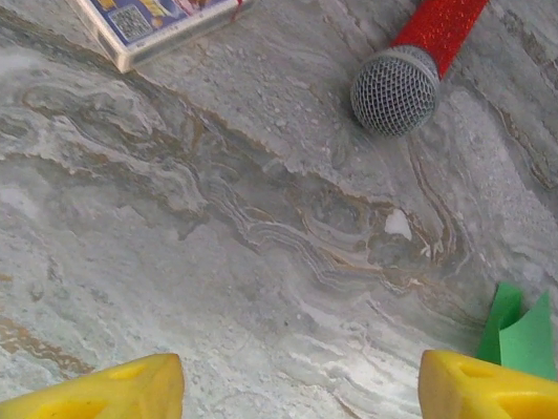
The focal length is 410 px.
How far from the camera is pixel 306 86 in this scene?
0.25 m

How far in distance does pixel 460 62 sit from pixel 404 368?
9.13 inches

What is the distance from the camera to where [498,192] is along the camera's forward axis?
305 mm

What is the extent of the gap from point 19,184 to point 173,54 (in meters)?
0.10

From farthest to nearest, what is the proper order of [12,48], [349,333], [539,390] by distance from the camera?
[349,333]
[12,48]
[539,390]

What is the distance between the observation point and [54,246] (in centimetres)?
17.6

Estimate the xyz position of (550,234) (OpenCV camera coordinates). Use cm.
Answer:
(22.0, 2.0, 32.3)

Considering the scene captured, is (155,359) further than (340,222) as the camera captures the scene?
No

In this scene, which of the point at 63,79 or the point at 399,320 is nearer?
the point at 63,79

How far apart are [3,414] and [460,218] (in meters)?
0.28

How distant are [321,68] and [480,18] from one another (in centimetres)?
17.8

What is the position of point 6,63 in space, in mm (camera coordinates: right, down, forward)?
(-118, -63, 183)

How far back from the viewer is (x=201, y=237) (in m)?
0.20

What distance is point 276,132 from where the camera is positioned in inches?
9.18

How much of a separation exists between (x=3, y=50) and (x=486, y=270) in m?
0.30

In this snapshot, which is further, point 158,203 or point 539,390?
point 158,203

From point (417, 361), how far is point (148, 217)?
0.18m

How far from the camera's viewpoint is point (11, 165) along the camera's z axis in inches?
6.91

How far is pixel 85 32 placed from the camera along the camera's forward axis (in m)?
0.20

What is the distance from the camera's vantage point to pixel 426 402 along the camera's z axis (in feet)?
0.29

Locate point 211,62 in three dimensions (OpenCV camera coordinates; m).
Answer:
(-0.036, -0.079, 0.224)

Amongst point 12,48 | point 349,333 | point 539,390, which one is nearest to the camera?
point 539,390

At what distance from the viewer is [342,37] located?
268 mm
